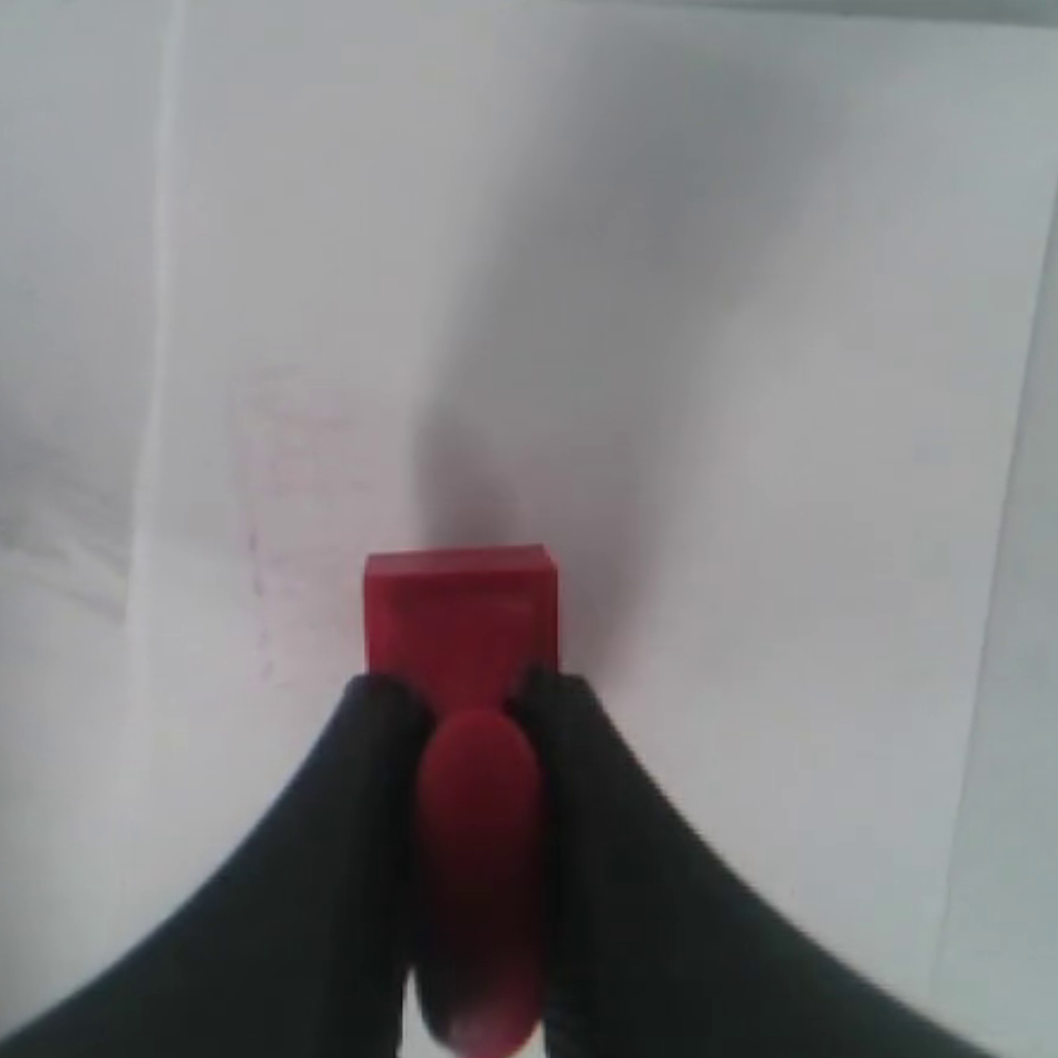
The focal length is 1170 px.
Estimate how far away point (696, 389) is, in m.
0.149
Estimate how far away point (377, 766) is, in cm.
9.6
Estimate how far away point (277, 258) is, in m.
0.147
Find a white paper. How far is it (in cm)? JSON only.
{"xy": [654, 294], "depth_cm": 14.7}
